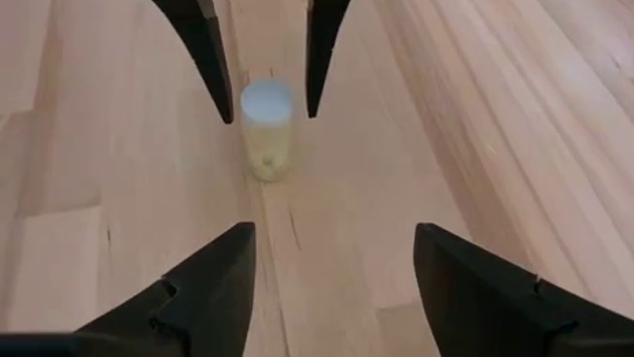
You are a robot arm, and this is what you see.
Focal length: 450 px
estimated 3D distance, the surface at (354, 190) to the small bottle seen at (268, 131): 7.1cm
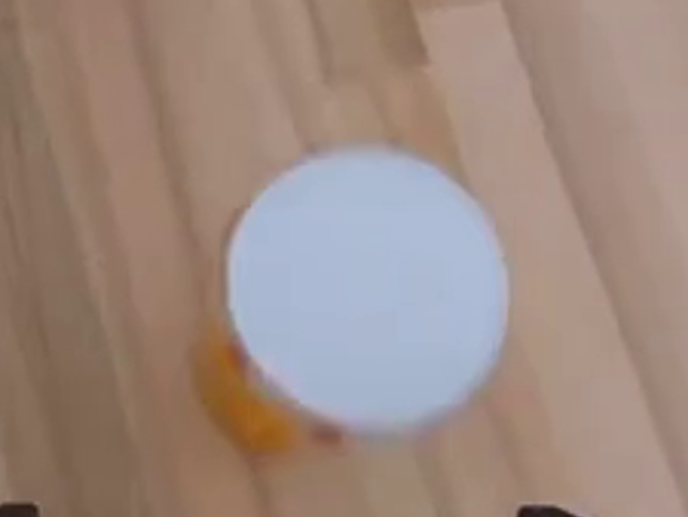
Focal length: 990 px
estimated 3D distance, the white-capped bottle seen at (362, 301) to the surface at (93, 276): 8.1cm
